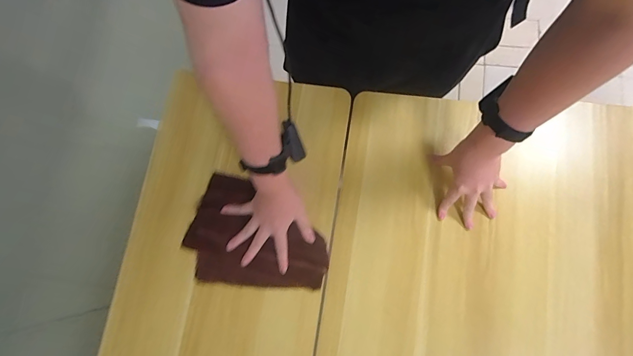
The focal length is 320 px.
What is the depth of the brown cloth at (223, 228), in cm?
64.2
